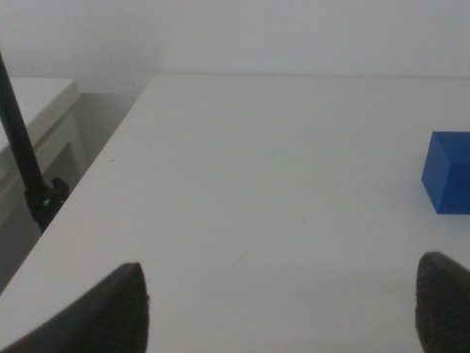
Figure out the distance from the fingertips to the blue cube.

26.3 cm.

